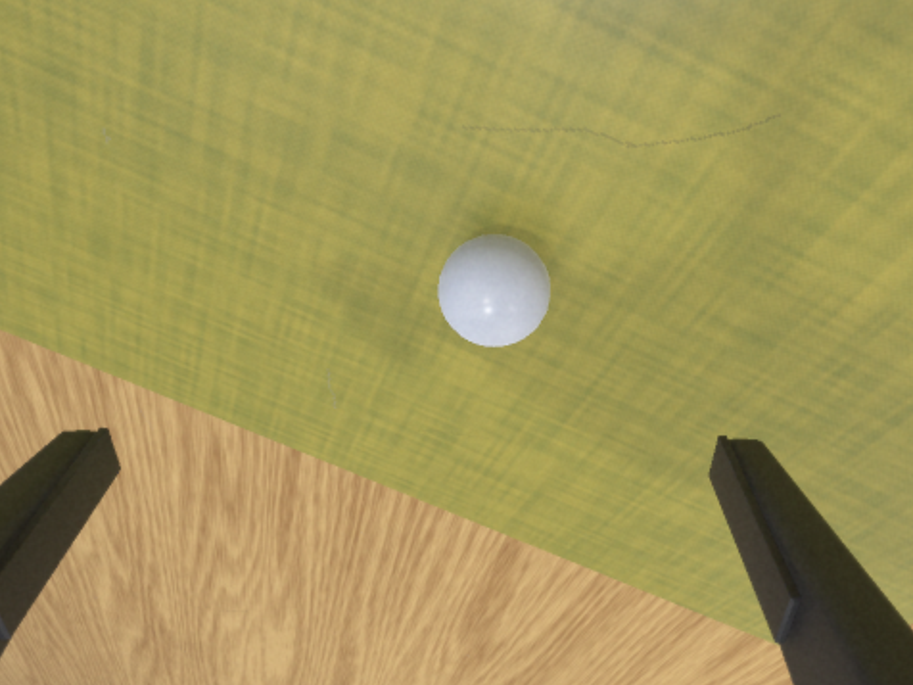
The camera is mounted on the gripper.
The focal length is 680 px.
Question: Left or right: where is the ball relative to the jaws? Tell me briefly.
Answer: Confirmed: right.

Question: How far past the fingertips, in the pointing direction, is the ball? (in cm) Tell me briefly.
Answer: Approximately 4.8 centimetres.

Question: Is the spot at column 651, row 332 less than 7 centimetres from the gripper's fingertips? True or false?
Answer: false

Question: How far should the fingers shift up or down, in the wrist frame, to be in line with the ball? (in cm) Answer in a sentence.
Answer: It's 0.5 centimetres up.

